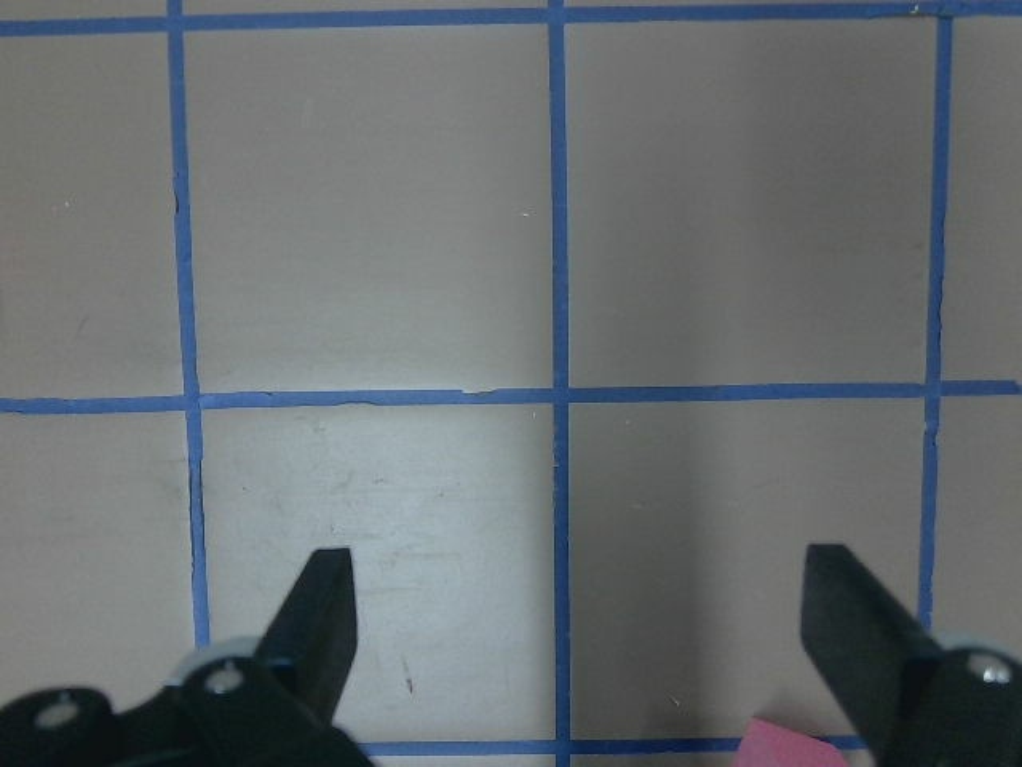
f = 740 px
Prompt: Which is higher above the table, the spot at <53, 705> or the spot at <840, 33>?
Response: The spot at <53, 705>

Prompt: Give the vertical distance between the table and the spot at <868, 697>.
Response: ~0.371 m

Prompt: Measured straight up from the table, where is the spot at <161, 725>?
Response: ~0.389 m

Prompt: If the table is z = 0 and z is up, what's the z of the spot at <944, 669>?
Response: ~0.385 m

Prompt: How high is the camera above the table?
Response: ~0.487 m

